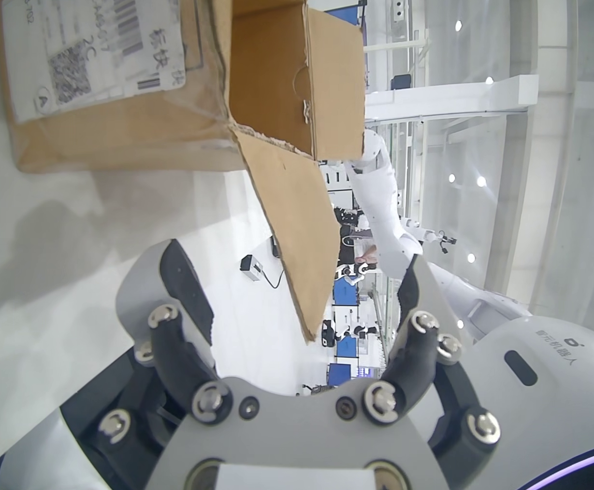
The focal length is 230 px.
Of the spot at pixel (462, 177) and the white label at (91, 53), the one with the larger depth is the spot at pixel (462, 177).
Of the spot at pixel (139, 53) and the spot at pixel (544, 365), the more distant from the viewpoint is the spot at pixel (544, 365).
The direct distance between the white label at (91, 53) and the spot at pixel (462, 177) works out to 283.9 inches.
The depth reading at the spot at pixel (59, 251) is 6.6 inches.
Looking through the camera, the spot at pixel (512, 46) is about 142.4 inches away.
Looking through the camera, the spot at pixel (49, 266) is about 6.3 inches away.
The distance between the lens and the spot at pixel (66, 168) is 6.5 inches.
